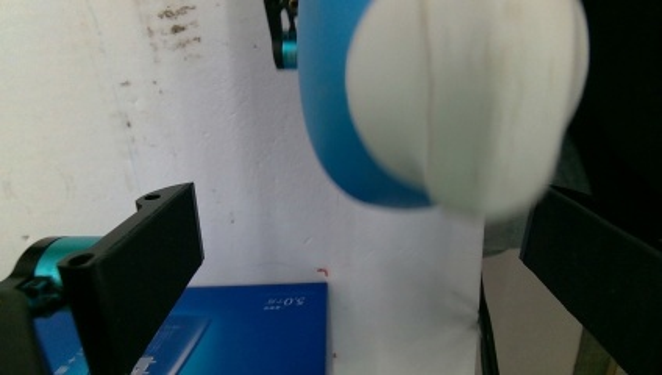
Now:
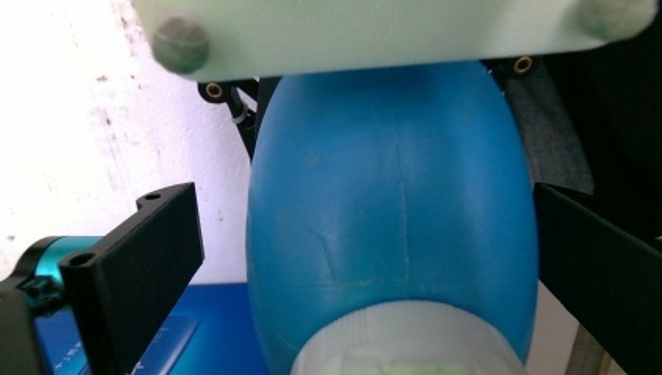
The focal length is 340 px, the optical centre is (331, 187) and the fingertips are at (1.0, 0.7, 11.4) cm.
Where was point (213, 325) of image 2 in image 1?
[223, 324]
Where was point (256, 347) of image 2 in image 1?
[267, 344]
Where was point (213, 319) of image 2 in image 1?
[222, 318]
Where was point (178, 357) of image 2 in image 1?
[189, 355]
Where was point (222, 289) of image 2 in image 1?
[232, 291]
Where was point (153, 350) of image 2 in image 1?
[165, 348]
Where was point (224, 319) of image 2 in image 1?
[234, 318]
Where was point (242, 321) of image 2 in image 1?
[252, 320]
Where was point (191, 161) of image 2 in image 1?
[206, 164]
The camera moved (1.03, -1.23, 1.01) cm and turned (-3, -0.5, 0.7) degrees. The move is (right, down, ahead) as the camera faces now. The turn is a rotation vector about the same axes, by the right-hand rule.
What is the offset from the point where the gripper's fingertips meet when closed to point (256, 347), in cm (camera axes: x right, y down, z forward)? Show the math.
Same point in image 1: (267, 344)
Lens distortion: small
Corrected for the turn = (267, 344) rotated by (3, 0.5, -0.7) degrees = (273, 323)
Disparity in y = 323 − 347 = -24 px
Pixels from centre = 323 − 187 = 136 px
Depth = (focal length × move down − pixels from centre × move ahead) / disparity = (340 × (-1.23) − 136 × 1.01) / (-24) = (-418.2 − 137.36) / (-24) = -555.56 / (-24) = 23.1 cm
Right of the camera = (x − centre x) × depth / focal length = (256 − 331) × 23.1 / 340 = -5.1 cm
Down from the camera = (y − centre y) × depth / focal length = (347 − 187) × 23.1 / 340 = 10.9 cm
From the fingertips = (right, down, depth) − fingertips = (-5.1, 10.9, 23.1) − (1.0, 0.7, 11.4) = (-6.1, 10.2, 11.7) cm
If I closed now, would that point be between the fingertips? no
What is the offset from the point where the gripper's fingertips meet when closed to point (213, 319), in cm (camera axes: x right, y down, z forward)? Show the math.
Same point in image 1: (222, 318)
Lens distortion: small
Corrected for the turn = (222, 318) rotated by (3, 0.5, -0.7) degrees = (229, 299)
Disparity in y = 299 − 319 = -20 px
Pixels from centre = 299 − 187 = 112 px
Depth = (focal length × move down − pixels from centre × move ahead) / disparity = (340 × (-1.23) − 112 × 1.01) / (-20) = (-418.2 − 113.12) / (-20) = -531.32 / (-20) = 26.6 cm
Right of the camera = (x − centre x) × depth / focal length = (213 − 331) × 26.6 / 340 = -9.2 cm
Down from the camera = (y − centre y) × depth / focal length = (319 − 187) × 26.6 / 340 = 10.3 cm
From the fingertips = (right, down, depth) − fingertips = (-9.2, 10.3, 26.6) − (1.0, 0.7, 11.4) = (-10.2, 9.6, 15.2) cm
If I closed now, would that point be between the fingertips? no
